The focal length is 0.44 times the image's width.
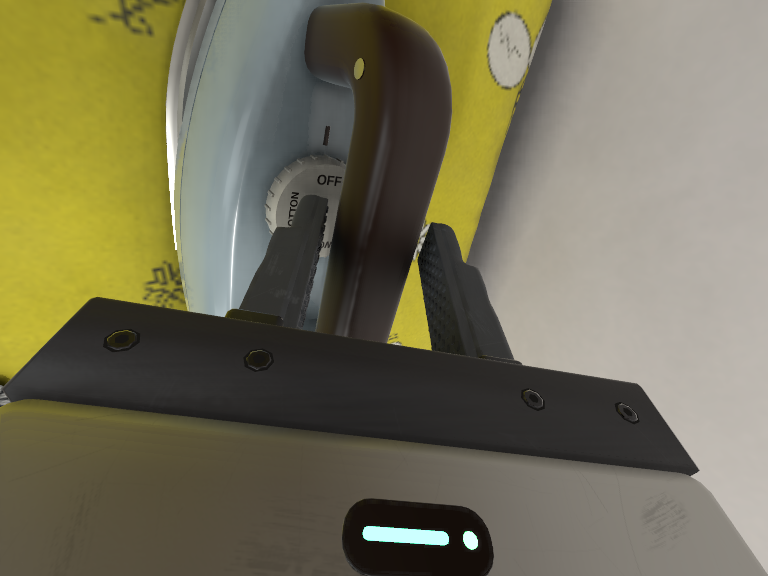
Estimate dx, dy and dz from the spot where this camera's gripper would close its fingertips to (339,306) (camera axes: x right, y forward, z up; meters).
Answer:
(-0.013, -0.019, -0.031)

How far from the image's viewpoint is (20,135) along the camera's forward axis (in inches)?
5.79

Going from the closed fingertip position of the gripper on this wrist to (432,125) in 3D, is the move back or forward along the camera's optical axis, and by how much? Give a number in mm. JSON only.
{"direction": "back", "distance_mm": 43}

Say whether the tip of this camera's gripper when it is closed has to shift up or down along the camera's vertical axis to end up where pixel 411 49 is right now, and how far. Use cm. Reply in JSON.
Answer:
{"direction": "up", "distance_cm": 4.4}

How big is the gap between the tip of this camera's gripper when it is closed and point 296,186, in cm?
3.9

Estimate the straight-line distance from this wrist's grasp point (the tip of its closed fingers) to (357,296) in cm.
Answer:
3.6

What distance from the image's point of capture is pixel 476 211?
0.330m

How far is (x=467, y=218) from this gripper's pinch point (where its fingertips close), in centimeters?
20.0

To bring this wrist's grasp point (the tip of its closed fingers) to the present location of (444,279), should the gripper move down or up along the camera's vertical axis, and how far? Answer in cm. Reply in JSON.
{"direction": "down", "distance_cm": 2.2}

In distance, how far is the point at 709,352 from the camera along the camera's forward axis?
9.62 inches

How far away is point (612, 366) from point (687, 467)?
0.914 feet

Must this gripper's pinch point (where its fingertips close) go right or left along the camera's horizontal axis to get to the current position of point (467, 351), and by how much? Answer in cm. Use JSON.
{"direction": "right", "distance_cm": 2.5}

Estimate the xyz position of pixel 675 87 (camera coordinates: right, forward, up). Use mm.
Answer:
(191, 231, 131)

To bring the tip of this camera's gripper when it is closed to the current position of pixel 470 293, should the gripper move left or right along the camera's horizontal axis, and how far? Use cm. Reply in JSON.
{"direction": "right", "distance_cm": 3.1}

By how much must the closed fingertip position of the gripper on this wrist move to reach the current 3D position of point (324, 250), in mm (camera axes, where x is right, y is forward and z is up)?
(-26, 26, -6)

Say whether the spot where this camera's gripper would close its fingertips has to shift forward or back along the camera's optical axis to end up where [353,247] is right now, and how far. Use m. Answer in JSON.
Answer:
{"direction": "back", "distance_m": 0.030}

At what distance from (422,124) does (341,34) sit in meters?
0.042

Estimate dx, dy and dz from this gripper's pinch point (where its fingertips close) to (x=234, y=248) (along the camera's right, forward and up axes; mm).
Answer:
(-65, 11, -6)

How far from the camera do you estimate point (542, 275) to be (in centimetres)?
34.0

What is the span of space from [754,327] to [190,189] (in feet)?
1.097
